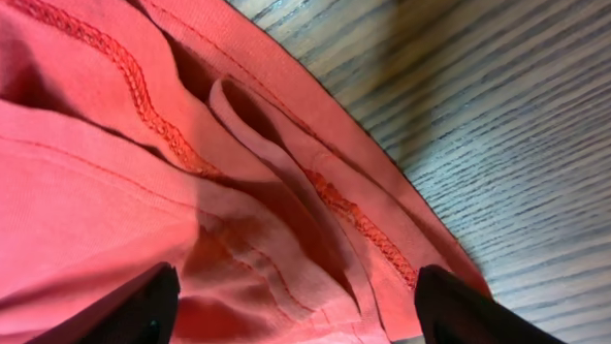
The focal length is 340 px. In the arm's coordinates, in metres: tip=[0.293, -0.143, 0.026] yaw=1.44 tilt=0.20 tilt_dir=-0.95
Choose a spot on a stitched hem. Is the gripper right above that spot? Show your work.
Stitched hem: at (104, 51)
Where the gripper would land: (306, 221)
Offset right in the picture ≈ -0.062 m
Offset up in the picture ≈ 0.054 m
Picture right, in the arm's axes = (cos(yaw), sin(yaw)) = (cos(1.44), sin(1.44)) = (0.130, 0.991)
Picture up, in the arm's axes = (-sin(yaw), cos(yaw)) = (-0.991, 0.130)
Move = offset right · picture right + offset up · picture up = -0.062 · (0.130, 0.991) + 0.054 · (-0.991, 0.130) = (-0.062, -0.054) m
Target = tip + move = (0.293, -0.143) + (-0.062, -0.054) = (0.231, -0.197) m
Distance to move = √((-0.062)² + (-0.054)²) = 0.082 m
Lined up (within 0.02 m)? 0.082 ≥ 0.02, so no
